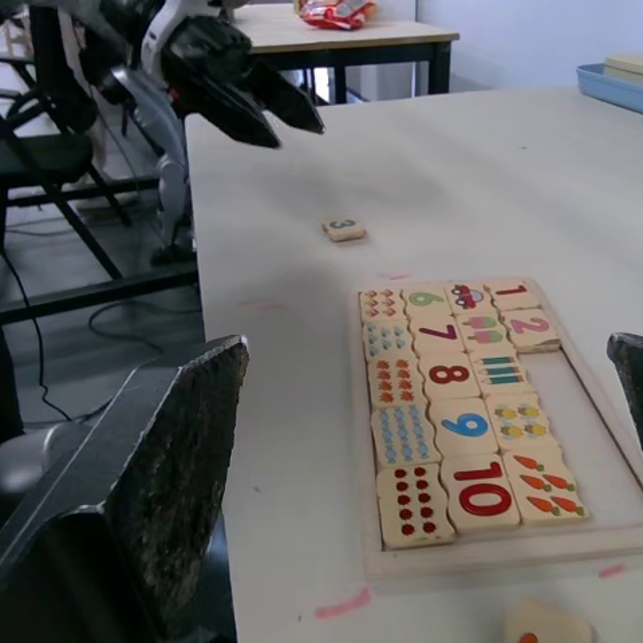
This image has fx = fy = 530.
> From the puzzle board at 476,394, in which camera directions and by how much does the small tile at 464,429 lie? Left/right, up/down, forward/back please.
Left by 9 millimetres / down by 14 millimetres / back by 20 millimetres
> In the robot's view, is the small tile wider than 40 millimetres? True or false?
False
